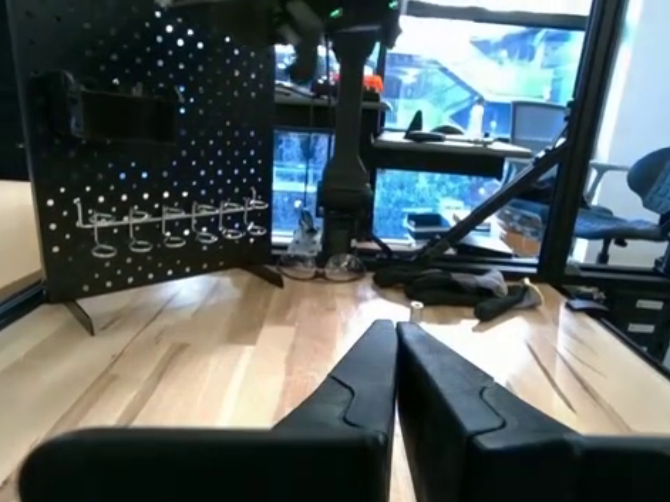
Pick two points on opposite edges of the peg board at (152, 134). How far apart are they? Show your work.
Physical size: about 28.9 cm
Edges: (27, 151), (272, 119)
Size in the image = sqrt((272 - 27)^2 + (151 - 119)^2) = 247 px
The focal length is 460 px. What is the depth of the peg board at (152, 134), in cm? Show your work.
Depth = focal length * physical size / size in the image = 460 * 28.9 / 247 = 53.8 cm
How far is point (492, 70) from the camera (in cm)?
317.9
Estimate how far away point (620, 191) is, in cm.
291.8
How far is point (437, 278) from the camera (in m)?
0.664
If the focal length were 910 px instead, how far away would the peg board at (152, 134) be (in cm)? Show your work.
Depth = focal length * physical size / size in the image = 910 * 28.9 / 247 = 106.5 cm
